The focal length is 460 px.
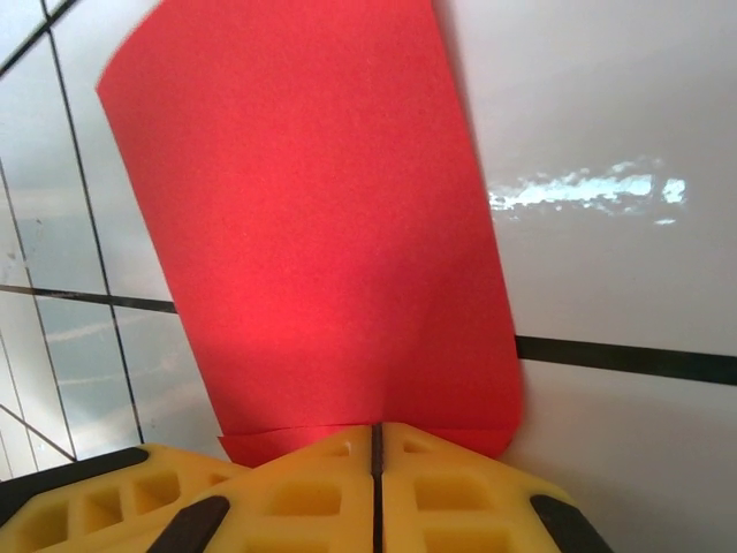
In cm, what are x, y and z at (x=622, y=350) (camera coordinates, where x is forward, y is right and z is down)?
(6.5, 3.6, 1.0)

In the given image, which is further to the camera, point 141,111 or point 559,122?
point 141,111

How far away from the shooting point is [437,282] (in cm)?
8.1

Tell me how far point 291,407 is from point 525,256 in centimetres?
7.1

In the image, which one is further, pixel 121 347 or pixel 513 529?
pixel 121 347

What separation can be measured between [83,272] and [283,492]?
0.16 metres

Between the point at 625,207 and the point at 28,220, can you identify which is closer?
the point at 625,207

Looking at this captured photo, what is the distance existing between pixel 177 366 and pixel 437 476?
112 mm

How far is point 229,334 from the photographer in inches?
4.79

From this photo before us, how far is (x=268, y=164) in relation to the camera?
98mm

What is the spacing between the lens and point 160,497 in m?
0.12

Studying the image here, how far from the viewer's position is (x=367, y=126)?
8.1 centimetres

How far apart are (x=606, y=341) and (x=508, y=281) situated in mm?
17

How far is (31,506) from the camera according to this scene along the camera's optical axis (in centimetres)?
10.6

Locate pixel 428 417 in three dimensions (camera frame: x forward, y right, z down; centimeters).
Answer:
(8.9, 1.2, 2.7)

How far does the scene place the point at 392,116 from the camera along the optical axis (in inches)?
3.07

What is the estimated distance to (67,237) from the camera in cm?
19.2
